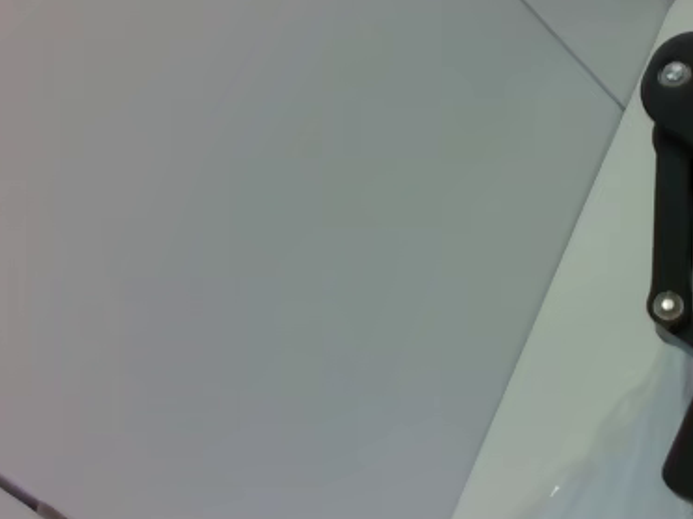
Q: Tell me if the surface at (x=287, y=140) is nearer to the camera than 850 millimetres.
A: yep
Q: Distance of the surface at (x=477, y=313) from the lens? Report lengths in mm.
A: 609 millimetres
Q: Figure out the depth difference between the surface at (x=477, y=320) and the closer surface at (x=252, y=274)
Report lengths in mm.
A: 85 millimetres
Q: For the surface at (x=591, y=203) and the surface at (x=617, y=352), how much farther from the camera is the first? Report lengths in mm.
A: 142 millimetres
